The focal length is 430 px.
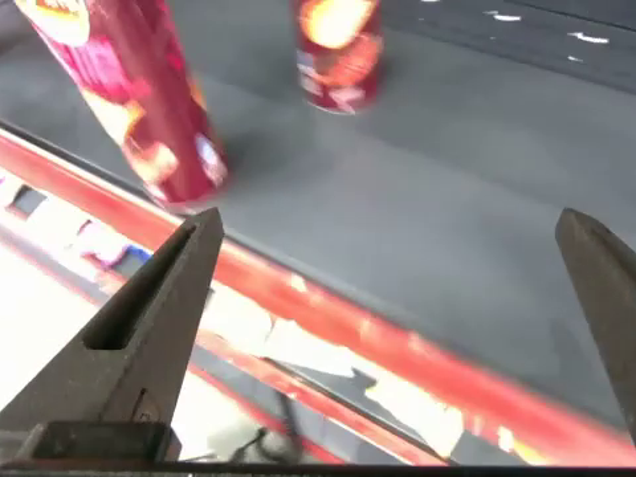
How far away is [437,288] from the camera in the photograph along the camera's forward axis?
27.9 centimetres

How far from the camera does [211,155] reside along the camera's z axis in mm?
315

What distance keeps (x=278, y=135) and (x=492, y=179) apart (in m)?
0.179

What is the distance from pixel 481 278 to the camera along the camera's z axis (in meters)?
0.280

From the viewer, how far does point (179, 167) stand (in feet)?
0.986

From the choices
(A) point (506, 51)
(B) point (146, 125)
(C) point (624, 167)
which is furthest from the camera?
(A) point (506, 51)

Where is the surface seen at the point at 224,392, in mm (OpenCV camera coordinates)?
(-227, 379, 1085)

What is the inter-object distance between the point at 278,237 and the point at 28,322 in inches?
49.89

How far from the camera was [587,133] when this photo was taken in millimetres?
347

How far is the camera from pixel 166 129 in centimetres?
27.3

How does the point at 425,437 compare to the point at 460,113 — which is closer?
the point at 460,113

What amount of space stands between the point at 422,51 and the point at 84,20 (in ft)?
1.039

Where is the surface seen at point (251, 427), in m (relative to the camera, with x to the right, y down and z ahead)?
(-0.166, 0.473, 1.103)

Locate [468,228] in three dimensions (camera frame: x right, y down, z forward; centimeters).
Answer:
(10.7, -0.7, 30.3)

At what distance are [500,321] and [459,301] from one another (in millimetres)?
27

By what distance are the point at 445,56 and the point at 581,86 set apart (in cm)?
12.8

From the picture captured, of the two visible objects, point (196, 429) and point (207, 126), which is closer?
point (207, 126)

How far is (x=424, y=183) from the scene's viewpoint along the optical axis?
0.332 metres

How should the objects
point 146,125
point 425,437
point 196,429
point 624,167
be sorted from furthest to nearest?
1. point 196,429
2. point 425,437
3. point 624,167
4. point 146,125

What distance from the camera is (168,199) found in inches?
12.87

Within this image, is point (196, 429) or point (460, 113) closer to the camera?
point (460, 113)

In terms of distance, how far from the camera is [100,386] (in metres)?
0.071

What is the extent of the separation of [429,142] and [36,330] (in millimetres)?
1304
